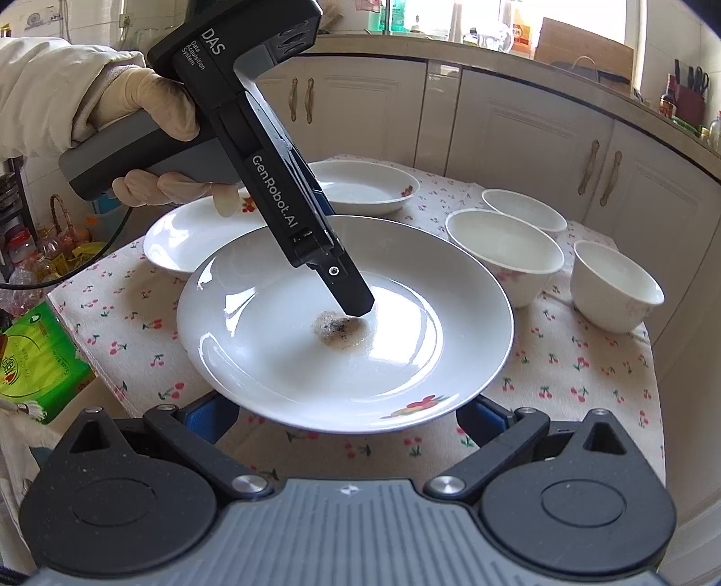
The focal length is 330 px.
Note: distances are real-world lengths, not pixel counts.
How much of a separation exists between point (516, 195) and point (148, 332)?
432 millimetres

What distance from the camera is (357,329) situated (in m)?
0.172

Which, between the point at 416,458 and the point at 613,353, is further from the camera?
the point at 613,353

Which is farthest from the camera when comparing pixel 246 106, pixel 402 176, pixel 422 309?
pixel 402 176

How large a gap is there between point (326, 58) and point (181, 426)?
986 millimetres

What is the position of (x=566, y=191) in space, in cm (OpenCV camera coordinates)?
(51.8, -28.0, 64.1)

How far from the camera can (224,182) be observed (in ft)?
0.577

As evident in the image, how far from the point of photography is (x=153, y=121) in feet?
0.471

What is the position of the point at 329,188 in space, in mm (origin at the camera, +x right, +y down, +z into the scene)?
(-28, -177, 468)

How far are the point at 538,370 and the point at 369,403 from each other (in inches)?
6.10

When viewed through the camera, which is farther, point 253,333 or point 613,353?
point 613,353

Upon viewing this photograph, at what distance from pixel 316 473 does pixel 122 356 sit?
162 mm

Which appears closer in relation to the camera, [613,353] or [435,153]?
[613,353]

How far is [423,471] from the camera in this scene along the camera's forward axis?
6.21 inches

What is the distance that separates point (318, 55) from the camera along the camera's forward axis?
74.4 cm

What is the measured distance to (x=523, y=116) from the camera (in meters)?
0.602

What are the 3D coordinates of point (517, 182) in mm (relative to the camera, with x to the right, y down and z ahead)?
(410, -307, 699)

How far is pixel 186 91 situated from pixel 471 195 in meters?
0.462

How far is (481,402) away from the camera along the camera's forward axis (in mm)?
110

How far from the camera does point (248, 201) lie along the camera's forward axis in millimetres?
365

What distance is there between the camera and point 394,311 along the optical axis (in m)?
0.183

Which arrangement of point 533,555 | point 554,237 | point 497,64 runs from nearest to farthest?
point 533,555 < point 554,237 < point 497,64

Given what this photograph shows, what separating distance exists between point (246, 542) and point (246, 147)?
138 mm
